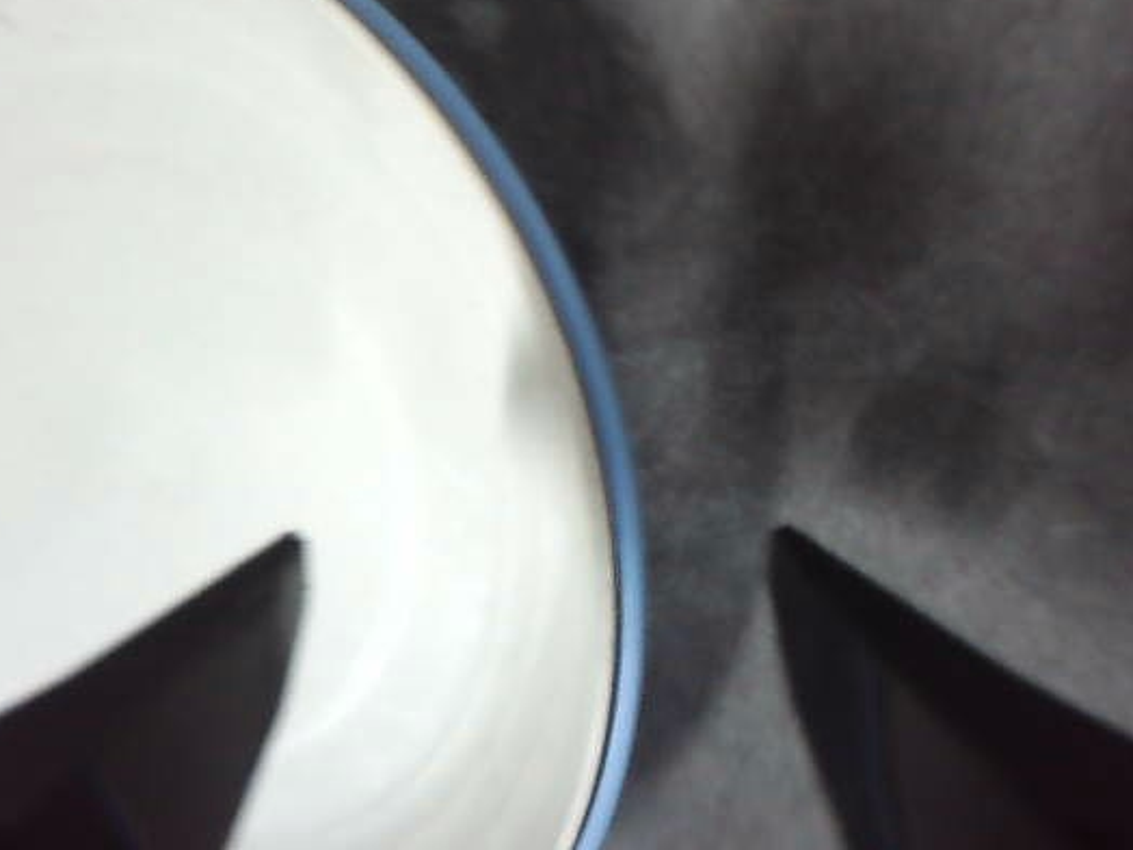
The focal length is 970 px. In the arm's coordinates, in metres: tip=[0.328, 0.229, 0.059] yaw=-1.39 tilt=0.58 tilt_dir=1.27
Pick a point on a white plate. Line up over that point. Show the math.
White plate: at (154, 308)
Spot straight below the gripper: (588, 534)
Offset right in the image ≈ -0.085 m
Offset up in the image ≈ 0.027 m
Image right, in the arm's axes = (cos(yaw), sin(yaw)) = (cos(-1.39), sin(-1.39)) = (0.180, -0.984)
Image up, in the arm's axes = (-sin(yaw), cos(yaw)) = (0.984, 0.180)
Move = offset right × image right + offset up × image up = -0.085 × (0.180, -0.984) + 0.027 × (0.984, 0.180) = (0.011, 0.089) m
New position = tip + move = (0.328, 0.229) + (0.011, 0.089) = (0.339, 0.318) m
Length of the move = √(0.011² + 0.089²) = 0.090 m
Lined up before moving (within 0.02 m)? 0.090 ≥ 0.02, so no
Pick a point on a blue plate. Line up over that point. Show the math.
Blue plate: at (589, 379)
Spot straight below the gripper: (588, 534)
Offset right in the image ≈ 0.000 m
Offset up in the image ≈ 0.022 m
Image right, in the arm's axes = (cos(yaw), sin(yaw)) = (cos(-1.39), sin(-1.39)) = (0.180, -0.984)
Image up, in the arm's axes = (-sin(yaw), cos(yaw)) = (0.984, 0.180)
Move = offset right × image right + offset up × image up = 0.000 × (0.180, -0.984) + 0.022 × (0.984, 0.180) = (0.022, 0.004) m
New position = tip + move = (0.328, 0.229) + (0.022, 0.004) = (0.350, 0.233) m
Length of the move = √(0.022² + 0.004²) = 0.022 m
Lined up before moving (within 0.02 m)? 0.022 ≥ 0.02, so no
